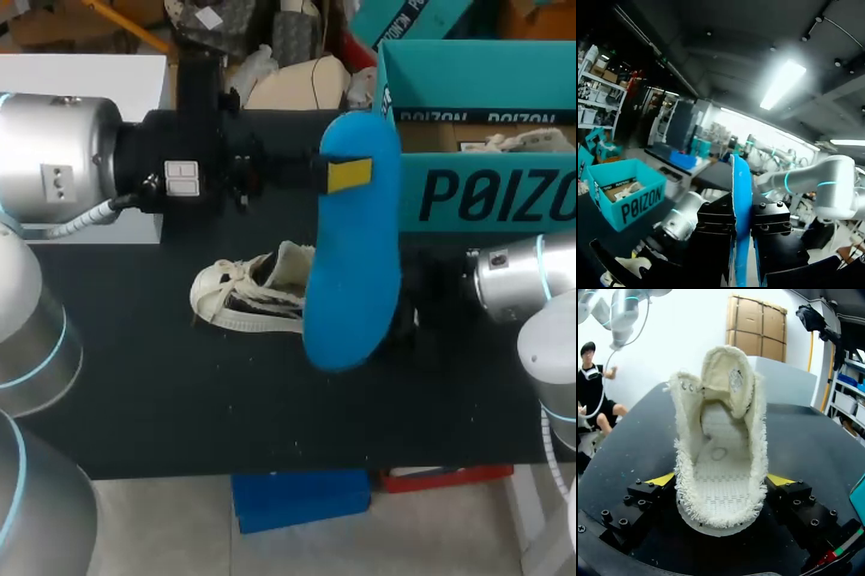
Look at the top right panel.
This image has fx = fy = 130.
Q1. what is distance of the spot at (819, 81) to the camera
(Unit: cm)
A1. Approx. 179 cm

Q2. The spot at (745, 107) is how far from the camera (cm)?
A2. Approx. 483 cm

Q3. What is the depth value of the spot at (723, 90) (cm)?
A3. Approx. 493 cm

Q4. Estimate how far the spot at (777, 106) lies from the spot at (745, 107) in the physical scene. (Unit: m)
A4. Approx. 1.29 m

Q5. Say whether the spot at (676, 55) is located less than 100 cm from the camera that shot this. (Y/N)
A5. N

